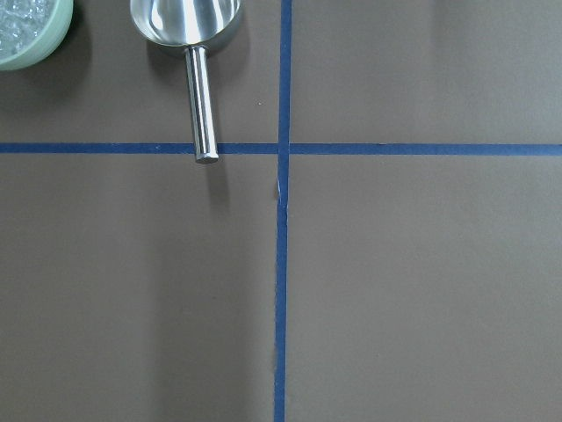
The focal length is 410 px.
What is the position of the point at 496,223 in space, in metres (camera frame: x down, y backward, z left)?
(0.013, -0.361, -0.191)

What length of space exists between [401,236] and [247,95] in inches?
7.53

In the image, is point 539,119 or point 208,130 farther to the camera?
point 539,119

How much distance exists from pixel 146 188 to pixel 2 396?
244mm

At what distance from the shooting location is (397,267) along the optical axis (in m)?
0.366

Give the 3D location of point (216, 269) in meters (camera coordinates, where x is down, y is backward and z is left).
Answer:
(0.055, -0.375, 0.061)

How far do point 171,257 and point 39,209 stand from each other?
13.5 centimetres

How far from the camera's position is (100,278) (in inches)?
15.03

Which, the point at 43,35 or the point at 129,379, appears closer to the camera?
the point at 43,35

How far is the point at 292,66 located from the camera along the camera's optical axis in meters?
0.373

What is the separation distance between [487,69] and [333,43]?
140 mm

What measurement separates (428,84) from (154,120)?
25.3cm

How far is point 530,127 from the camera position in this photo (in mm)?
360

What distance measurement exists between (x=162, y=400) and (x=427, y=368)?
24.4cm

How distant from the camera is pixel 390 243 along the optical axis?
0.366 m

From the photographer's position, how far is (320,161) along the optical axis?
1.217ft

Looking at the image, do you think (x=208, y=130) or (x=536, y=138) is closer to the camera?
(x=208, y=130)

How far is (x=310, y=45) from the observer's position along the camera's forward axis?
1.221 feet

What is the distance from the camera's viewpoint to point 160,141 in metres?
0.380

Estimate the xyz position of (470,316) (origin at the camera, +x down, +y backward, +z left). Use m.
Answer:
(0.096, -0.362, -0.168)

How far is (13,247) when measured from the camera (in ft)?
1.270
